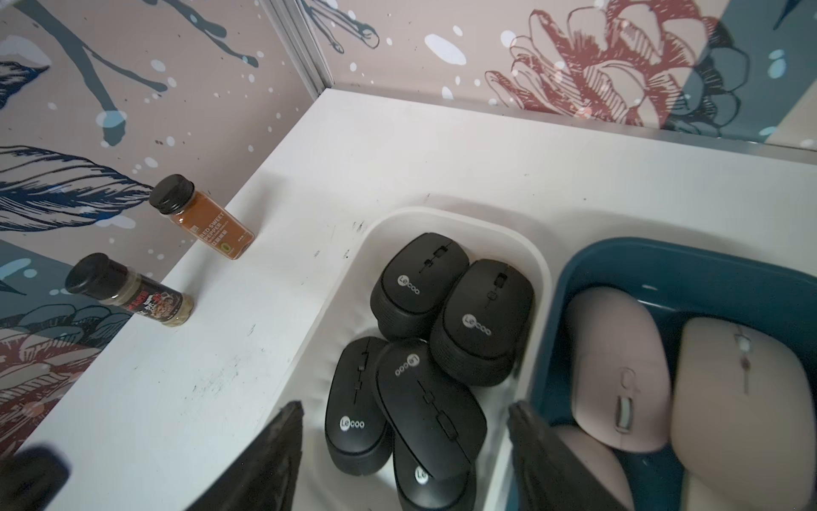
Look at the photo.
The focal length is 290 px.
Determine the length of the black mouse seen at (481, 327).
3.7 inches
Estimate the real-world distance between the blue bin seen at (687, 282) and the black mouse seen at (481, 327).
6.0 inches
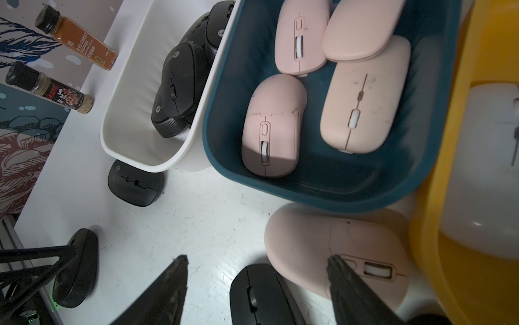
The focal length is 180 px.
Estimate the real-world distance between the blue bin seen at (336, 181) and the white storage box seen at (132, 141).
10.4 inches
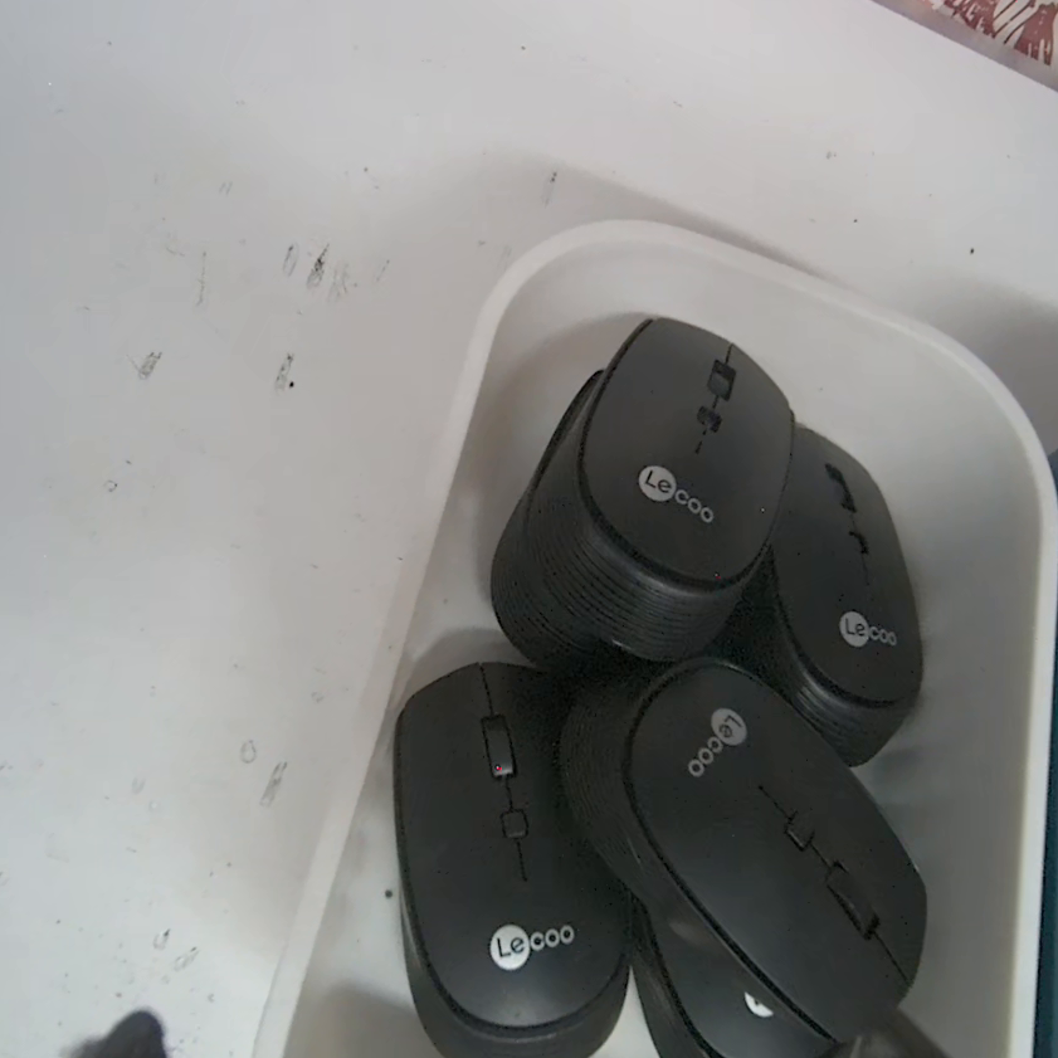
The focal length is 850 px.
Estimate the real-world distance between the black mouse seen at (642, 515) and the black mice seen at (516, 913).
3.8 inches
